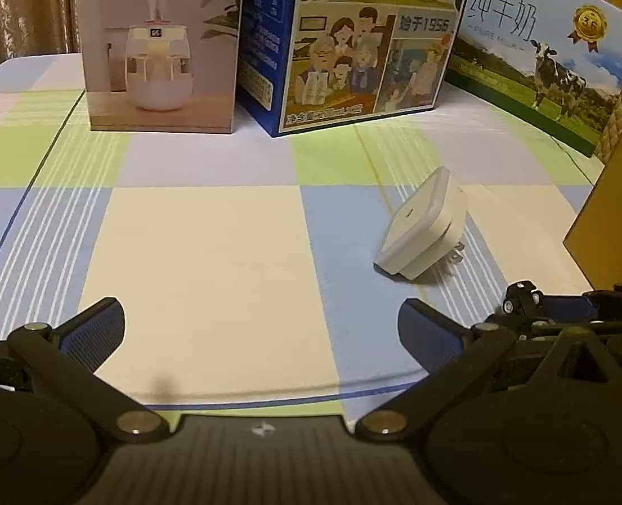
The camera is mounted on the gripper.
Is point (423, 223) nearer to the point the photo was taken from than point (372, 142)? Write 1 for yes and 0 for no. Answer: 1
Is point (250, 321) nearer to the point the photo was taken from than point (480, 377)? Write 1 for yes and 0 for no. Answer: 0
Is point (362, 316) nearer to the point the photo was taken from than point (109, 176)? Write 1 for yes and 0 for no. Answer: 1
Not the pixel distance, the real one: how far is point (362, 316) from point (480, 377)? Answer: 17.9 cm
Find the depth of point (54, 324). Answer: 21.0 cm
